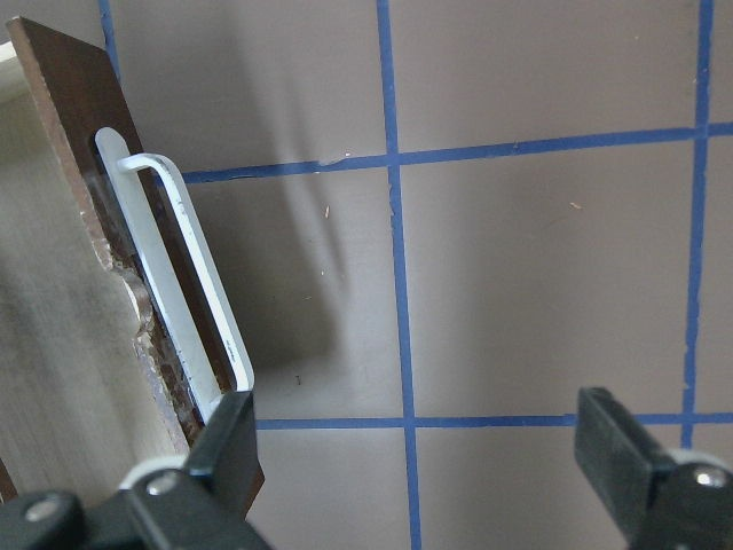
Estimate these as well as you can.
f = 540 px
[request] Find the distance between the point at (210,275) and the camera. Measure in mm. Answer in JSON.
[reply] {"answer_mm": 323}
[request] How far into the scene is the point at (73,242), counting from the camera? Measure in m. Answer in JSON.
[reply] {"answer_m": 0.363}
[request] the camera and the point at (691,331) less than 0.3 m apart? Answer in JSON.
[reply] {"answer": false}
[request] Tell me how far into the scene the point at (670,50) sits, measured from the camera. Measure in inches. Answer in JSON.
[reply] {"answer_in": 15.7}
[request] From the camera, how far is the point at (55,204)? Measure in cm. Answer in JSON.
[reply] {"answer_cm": 36.0}
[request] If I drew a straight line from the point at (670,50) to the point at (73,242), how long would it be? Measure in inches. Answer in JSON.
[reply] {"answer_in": 17.7}
